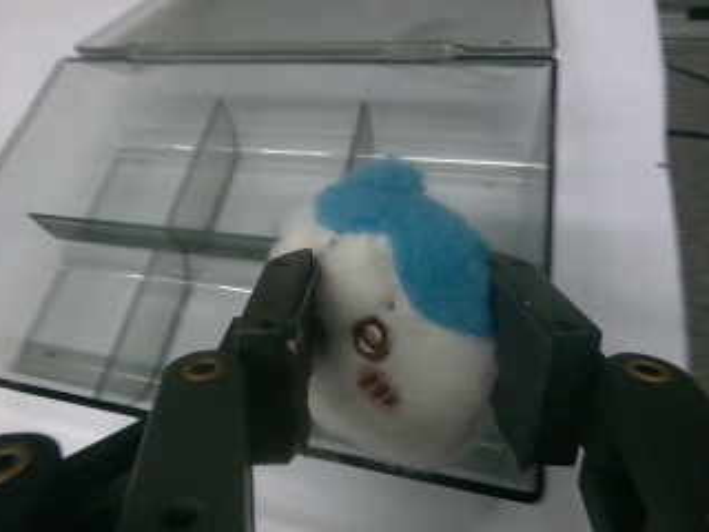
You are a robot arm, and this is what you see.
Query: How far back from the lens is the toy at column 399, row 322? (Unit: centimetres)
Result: 8.9
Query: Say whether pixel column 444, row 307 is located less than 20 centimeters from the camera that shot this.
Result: yep
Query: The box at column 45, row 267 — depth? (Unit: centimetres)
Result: 18.7
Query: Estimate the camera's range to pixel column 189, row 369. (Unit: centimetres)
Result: 6.9
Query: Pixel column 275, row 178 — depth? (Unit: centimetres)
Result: 20.0
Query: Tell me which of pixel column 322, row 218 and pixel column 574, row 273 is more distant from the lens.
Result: pixel column 574, row 273
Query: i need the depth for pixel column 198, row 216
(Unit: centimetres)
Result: 18.7
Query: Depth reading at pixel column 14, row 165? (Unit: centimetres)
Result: 17.0
